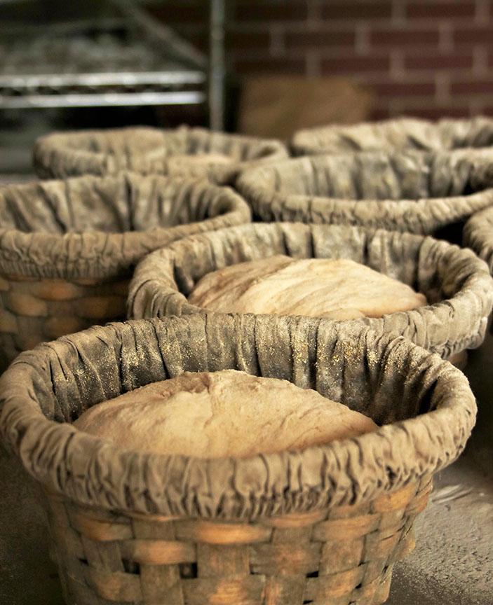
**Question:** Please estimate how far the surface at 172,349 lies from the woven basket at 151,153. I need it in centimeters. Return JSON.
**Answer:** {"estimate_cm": 43.6}

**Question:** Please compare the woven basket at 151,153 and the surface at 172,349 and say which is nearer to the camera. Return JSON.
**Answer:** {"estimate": "surface at 172,349"}

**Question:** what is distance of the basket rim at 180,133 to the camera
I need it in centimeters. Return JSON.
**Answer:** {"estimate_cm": 118.0}

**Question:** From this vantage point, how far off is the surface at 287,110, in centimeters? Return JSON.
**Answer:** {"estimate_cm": 149.5}

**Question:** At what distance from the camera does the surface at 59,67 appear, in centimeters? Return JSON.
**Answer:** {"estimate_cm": 134.7}

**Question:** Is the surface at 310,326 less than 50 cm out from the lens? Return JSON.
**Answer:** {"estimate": false}

